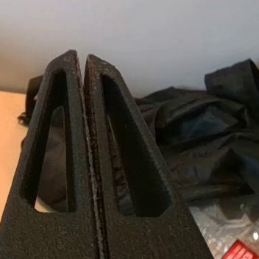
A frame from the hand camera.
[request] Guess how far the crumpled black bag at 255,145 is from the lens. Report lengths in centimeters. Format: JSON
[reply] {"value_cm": 66.3}
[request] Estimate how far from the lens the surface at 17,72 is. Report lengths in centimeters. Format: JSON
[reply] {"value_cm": 79.4}
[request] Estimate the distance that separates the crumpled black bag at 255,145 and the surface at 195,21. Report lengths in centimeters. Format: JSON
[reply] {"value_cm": 19.2}
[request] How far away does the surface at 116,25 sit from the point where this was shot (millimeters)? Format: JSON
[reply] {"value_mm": 712}
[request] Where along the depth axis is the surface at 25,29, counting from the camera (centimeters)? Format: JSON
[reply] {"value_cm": 72.1}
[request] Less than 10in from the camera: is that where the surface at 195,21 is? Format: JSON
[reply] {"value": false}
